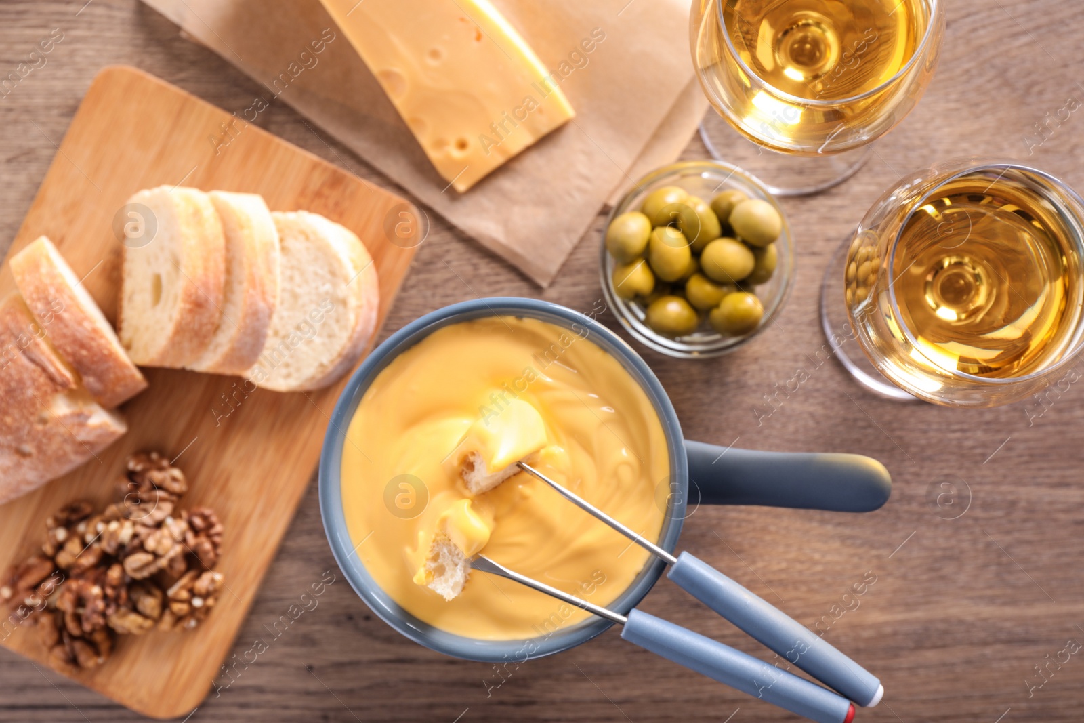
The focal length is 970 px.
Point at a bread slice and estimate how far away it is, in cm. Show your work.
Position in the image: (243, 284)
Endpoints: (234, 373), (252, 193)
Span in the image = √((252 − 234)² + (373 − 193)²) = 181 px
Physical span ≈ 8.7 cm
Distance = focal length × physical span ÷ span in the image = 970 × 8.7 ÷ 181 = 46.6 cm
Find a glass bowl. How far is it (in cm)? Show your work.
Position in the image: (704, 189)
Endpoints: (681, 358), (715, 160)
Span in the image = √((715 − 681)² + (358 − 160)²) = 201 px
Physical span ≈ 9.6 cm
Distance = focal length × physical span ÷ span in the image = 970 × 9.6 ÷ 201 = 46.3 cm
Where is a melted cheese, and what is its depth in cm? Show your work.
Position in the image: (520, 505)
Endpoints: (341, 486), (666, 463)
Span in the image = √((666 − 341)² + (486 − 463)²) = 326 px
Physical span ≈ 13.6 cm
Distance = focal length × physical span ÷ span in the image = 970 × 13.6 ÷ 326 = 40.5 cm
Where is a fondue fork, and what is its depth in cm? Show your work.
Position in the image: (747, 612)
Endpoints: (519, 462), (881, 696)
Span in the image = √((881 − 519)² + (696 − 462)²) = 431 px
Physical span ≈ 16.5 cm
Distance = focal length × physical span ÷ span in the image = 970 × 16.5 ÷ 431 = 37.1 cm
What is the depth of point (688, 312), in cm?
44.7
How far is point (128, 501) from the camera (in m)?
0.47
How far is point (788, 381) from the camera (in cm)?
47.9
